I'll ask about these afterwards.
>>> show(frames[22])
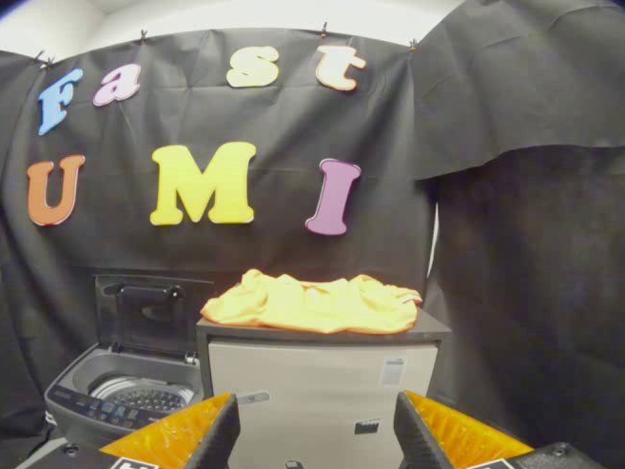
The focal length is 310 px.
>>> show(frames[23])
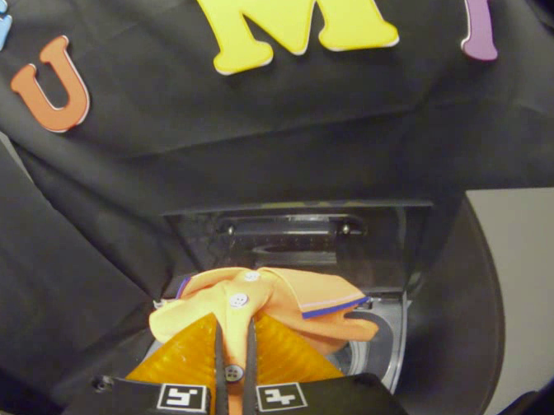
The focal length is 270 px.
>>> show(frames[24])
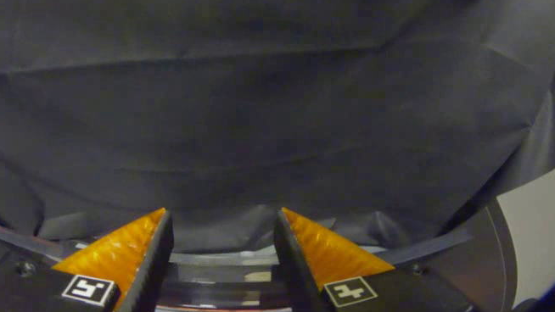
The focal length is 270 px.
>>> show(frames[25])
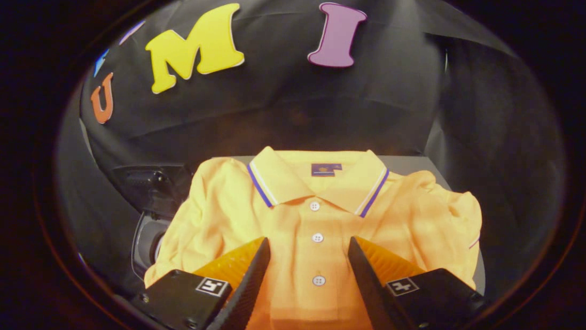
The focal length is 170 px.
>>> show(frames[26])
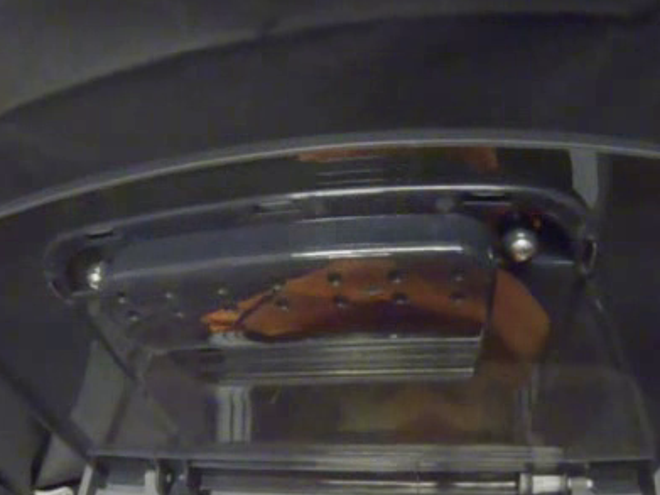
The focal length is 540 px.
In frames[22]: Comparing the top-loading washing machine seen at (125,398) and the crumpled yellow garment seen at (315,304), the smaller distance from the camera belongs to the crumpled yellow garment.
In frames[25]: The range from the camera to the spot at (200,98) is 18.9 inches.
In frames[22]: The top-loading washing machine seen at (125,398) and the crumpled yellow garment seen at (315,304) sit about 23.1 inches from each other.
